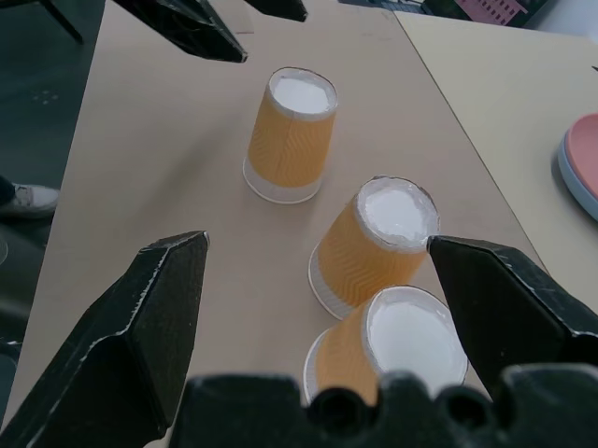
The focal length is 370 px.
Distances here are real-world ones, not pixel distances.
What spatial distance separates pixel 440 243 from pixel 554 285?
0.105 ft

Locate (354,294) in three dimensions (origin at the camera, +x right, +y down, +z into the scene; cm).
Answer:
(3.8, 4.5, 23.3)

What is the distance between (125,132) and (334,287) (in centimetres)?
22.1

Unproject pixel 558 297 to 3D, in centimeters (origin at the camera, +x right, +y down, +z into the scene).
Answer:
(4.5, 1.3, 6.3)

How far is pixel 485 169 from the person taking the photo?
394 mm

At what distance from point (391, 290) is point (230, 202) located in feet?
0.52

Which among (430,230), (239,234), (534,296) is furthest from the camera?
(239,234)

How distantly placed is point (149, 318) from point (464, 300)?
0.219 feet

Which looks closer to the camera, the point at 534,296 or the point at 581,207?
the point at 534,296

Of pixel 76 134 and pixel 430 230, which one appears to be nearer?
pixel 430 230

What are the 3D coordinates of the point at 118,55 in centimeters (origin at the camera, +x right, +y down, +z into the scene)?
(-17.8, -16.9, 37.0)

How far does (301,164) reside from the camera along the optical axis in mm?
275

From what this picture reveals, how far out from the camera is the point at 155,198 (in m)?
0.28

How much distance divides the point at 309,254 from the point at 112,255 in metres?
0.14

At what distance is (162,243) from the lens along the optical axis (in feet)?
0.27

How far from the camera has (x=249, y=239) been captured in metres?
0.28

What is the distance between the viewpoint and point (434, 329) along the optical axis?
6.88 inches

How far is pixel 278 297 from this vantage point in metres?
0.26

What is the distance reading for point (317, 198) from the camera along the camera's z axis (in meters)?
0.32

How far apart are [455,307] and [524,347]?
0.02 m

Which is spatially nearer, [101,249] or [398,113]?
[101,249]

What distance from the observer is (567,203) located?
0.39m

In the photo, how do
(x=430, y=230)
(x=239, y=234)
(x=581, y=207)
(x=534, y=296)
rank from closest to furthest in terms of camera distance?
(x=534, y=296)
(x=430, y=230)
(x=239, y=234)
(x=581, y=207)
